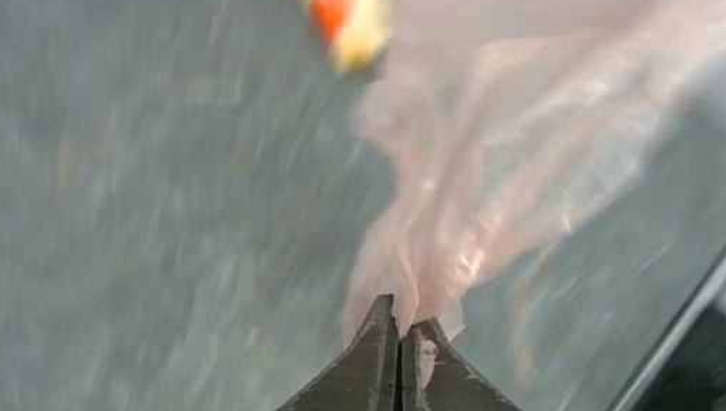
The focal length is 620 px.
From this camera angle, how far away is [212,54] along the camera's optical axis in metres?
0.48

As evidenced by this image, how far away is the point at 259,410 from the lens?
40.3 cm

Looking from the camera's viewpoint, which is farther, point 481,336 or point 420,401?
point 481,336

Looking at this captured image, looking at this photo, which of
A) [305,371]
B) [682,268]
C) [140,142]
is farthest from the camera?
[682,268]

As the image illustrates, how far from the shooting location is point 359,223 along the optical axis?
46.0 cm

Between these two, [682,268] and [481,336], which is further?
[682,268]

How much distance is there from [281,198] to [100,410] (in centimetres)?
18.0

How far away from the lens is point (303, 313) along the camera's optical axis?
42.9 centimetres

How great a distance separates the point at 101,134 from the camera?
0.44 metres

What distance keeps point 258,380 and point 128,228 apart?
0.440ft

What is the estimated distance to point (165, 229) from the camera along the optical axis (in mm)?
429

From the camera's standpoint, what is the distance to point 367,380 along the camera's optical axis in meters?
0.09

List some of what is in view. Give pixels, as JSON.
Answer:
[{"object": "bag", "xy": [508, 132]}]

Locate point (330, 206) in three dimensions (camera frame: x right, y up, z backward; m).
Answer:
(-0.023, -0.002, -0.459)

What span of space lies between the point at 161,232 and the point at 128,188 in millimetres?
38

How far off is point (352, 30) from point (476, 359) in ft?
0.88

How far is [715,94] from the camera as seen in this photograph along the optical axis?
58.4 centimetres

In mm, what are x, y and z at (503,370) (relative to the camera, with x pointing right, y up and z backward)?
(105, -123, -446)
